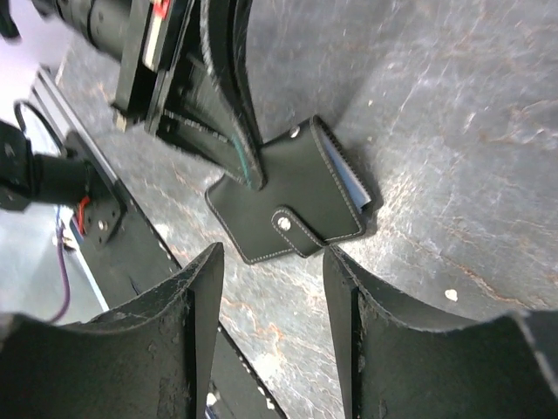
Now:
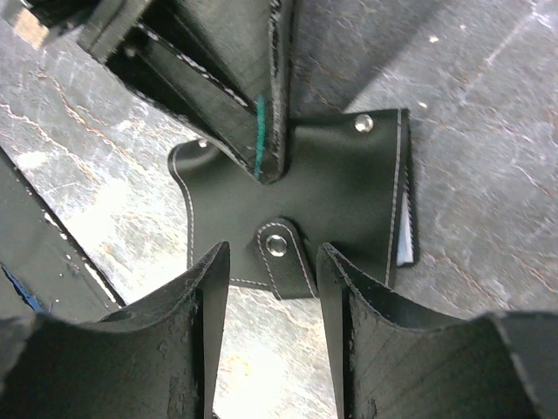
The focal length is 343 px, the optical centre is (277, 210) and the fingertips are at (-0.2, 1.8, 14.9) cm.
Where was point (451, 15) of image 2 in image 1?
[376, 88]
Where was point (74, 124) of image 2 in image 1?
[180, 185]
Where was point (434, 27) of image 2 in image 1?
[368, 96]
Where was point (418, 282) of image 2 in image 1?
[382, 250]
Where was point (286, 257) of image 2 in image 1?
[293, 229]
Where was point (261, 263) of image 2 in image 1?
[281, 238]
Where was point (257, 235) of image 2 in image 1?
[271, 222]
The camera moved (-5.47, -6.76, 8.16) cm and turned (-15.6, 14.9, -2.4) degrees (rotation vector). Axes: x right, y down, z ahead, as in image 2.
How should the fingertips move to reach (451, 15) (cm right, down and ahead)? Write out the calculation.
In image 1: (376, 88)
Lens distortion: small
Corrected for the turn = (376, 88) rotated by (15.6, -14.9, 2.4) degrees = (299, -20)
Shift in x = 299 - 451 = -152 px
Pixels from centre = 299 - 277 = 22 px
Depth = (focal length * move right - pixels from centre * move ahead) / shift = (343 * (-5.47) - 22 * 8.16) / (-152) = (-1876.21 - 179.52) / (-152) = -2055.73 / (-152) = 13.5 cm
Right of the camera ≈ 6.9 cm
Down from the camera ≈ -7.8 cm
From the fingertips = (right, down, depth) - fingertips = (6.9, -7.8, 13.5) - (-0.2, 1.8, 14.9) = (7.1, -9.6, -1.4) cm
Between the fingers? no
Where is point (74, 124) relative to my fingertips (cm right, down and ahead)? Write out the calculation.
In image 1: (180, 185)
Lens distortion: small
Corrected for the turn = (180, 185) rotated by (15.6, -14.9, 2.4) degrees = (66, 70)
Shift in y = 70 - 124 = -54 px
Pixels from centre = 70 - 210 = -140 px
Depth = (focal length * move down - pixels from centre * move ahead) / shift = (343 * (-6.76) - (-140) * 8.16) / (-54) = (-2318.68 - (-1142.4)) / (-54) = -1176.28 / (-54) = 21.8 cm
Right of the camera ≈ -13.0 cm
Down from the camera ≈ -5.6 cm
From the fingertips = (right, down, depth) - fingertips = (-13.0, -5.6, 21.8) - (-0.2, 1.8, 14.9) = (-12.8, -7.4, 6.9) cm
Between the fingers? no
